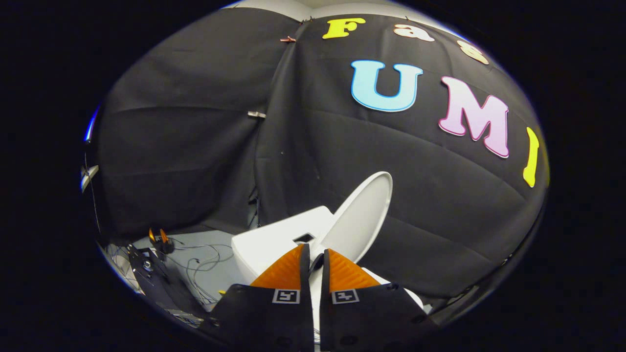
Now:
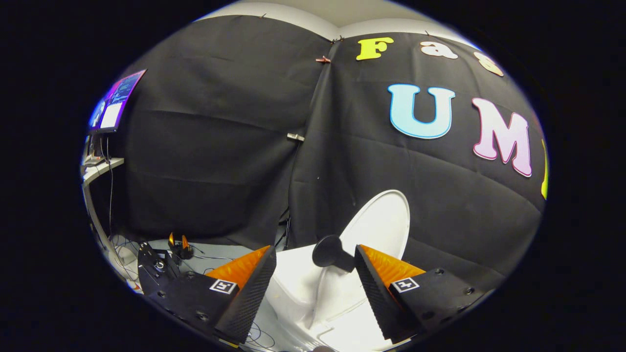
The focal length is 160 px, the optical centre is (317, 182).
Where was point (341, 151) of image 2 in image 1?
[302, 126]
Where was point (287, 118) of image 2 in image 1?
[247, 97]
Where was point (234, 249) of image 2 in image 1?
[211, 234]
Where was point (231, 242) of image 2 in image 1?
[206, 228]
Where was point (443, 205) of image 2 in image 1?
[407, 177]
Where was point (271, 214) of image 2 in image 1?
[240, 195]
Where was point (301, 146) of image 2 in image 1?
[263, 123]
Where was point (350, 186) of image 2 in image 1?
[313, 160]
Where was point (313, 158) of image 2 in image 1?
[275, 135]
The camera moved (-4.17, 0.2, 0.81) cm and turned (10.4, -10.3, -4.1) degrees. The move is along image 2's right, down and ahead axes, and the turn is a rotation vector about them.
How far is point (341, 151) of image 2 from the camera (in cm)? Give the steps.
Same point in image 1: (302, 126)
Lens distortion: too large to triangulate
Estimated depth ≈ 87.6 cm
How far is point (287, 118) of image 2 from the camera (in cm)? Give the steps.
Same point in image 1: (247, 97)
Lens distortion: too large to triangulate
Estimated depth ≈ 88.5 cm
